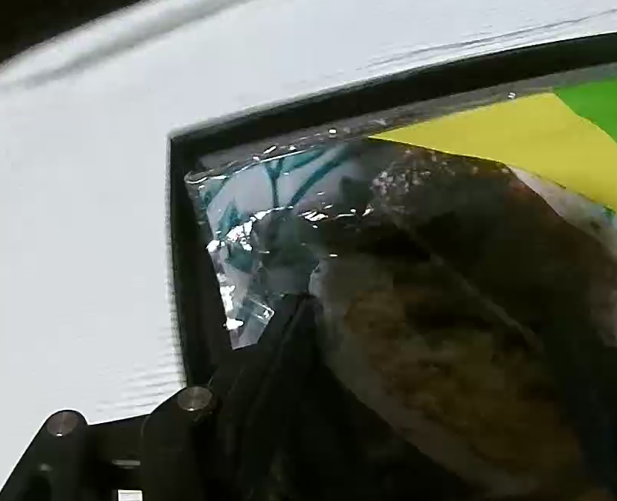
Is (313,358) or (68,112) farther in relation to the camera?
(68,112)

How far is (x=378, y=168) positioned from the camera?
0.115m

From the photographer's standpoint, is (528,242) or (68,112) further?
(68,112)

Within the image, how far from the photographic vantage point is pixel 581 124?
0.366 feet

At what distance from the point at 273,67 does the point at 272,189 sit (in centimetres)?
17.6

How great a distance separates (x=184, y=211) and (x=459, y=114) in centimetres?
7.7

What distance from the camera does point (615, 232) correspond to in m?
0.104

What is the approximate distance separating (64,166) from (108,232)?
70mm

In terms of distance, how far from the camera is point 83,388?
249 mm

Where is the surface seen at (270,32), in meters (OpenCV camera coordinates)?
(-0.028, -0.133, 0.275)

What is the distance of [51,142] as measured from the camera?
0.994 feet

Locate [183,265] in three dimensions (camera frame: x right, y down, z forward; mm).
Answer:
(-32, 4, 118)

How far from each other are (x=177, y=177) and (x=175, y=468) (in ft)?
0.264

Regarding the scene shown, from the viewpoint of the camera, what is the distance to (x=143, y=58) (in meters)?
0.299

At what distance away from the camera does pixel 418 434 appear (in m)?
0.101

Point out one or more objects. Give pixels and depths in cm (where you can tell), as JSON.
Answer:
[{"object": "white-clothed table", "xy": [45, 187], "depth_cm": 29.4}, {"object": "black container", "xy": [181, 242], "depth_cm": 12.1}, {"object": "clear-wrapped brown pastry packet", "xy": [446, 303]}]

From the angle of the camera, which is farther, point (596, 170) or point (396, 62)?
point (396, 62)

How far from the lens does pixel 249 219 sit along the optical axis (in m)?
0.118
